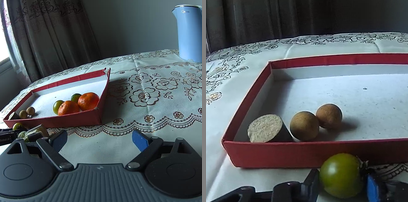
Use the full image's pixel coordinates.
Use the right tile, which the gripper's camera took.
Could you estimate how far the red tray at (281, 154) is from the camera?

16.6 cm

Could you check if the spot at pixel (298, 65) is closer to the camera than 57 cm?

yes

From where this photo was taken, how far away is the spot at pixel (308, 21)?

112.9 cm

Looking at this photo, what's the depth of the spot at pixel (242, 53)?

53.0 cm

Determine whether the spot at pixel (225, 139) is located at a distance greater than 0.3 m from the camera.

no

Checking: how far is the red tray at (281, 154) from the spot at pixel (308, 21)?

108.2 cm

